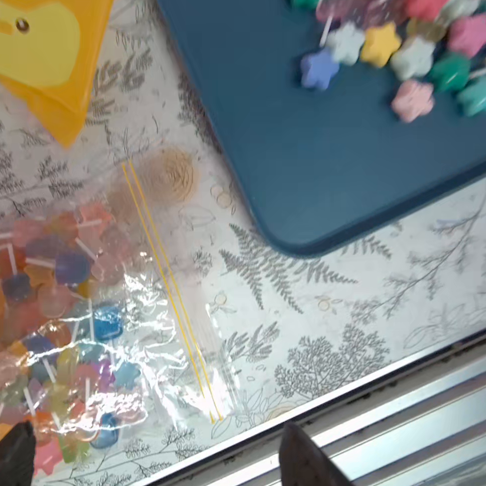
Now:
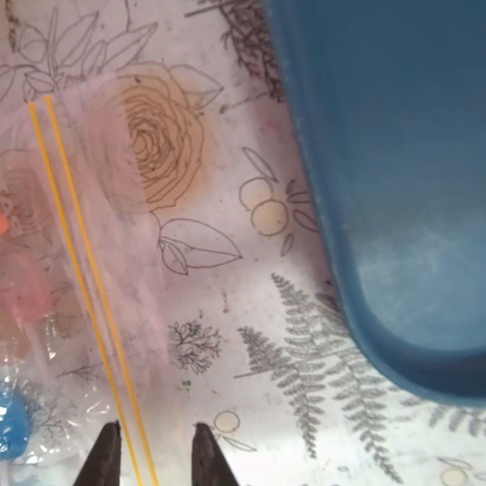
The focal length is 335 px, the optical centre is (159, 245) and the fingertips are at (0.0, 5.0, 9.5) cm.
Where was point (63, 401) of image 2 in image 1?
[139, 304]
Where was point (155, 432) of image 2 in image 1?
[187, 311]
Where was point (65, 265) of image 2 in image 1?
[137, 233]
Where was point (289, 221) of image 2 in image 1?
[232, 200]
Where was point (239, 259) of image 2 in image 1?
[214, 219]
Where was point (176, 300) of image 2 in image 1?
[189, 242]
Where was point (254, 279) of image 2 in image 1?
[222, 227]
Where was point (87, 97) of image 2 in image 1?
[142, 159]
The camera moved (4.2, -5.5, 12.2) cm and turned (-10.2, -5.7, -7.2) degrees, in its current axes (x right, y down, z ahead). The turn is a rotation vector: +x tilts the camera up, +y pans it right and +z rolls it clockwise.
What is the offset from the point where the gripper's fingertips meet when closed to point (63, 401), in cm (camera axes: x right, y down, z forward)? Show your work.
In image 1: (139, 304)
Lens distortion: small
Without the rotation = (139, 304) rotated by (10.2, 5.7, 7.2) degrees = (169, 243)
Disparity in y = 243 - 401 = -158 px
Pixels from centre = 243 - 245 = -2 px
Depth = (focal length * move down - pixels from centre * move ahead) / disparity = (335 * (-5.5) - (-2) * 12.2) / (-158) = (-1842.5 - (-24.4)) / (-158) = -1818.1 / (-158) = 11.5 cm
Right of the camera: about -3.3 cm
Down from the camera: about 5.0 cm
Offset = (right, down, depth) - fingertips = (-3.3, 5.0, 11.5) - (0.0, 5.0, 9.5) = (-3.3, 0.0, 2.0) cm
If I closed now, would that point be between the fingertips? no
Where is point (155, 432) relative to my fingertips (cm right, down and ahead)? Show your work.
In image 1: (187, 311)
Lens distortion: small
Without the rotation = (187, 311) rotated by (10.2, 5.7, 7.2) degrees = (215, 256)
Disparity in y = 256 - 432 = -176 px
Pixels from centre = 256 - 245 = 11 px
Depth = (focal length * move down - pixels from centre * move ahead) / disparity = (335 * (-5.5) - 11 * 12.2) / (-176) = (-1842.5 - 134.2) / (-176) = -1976.7 / (-176) = 11.2 cm
Right of the camera: about -0.1 cm
Down from the camera: about 5.8 cm
Offset = (right, down, depth) - fingertips = (-0.1, 5.8, 11.2) - (0.0, 5.0, 9.5) = (-0.1, 0.8, 1.7) cm
If I closed now, would that point be between the fingertips? maybe
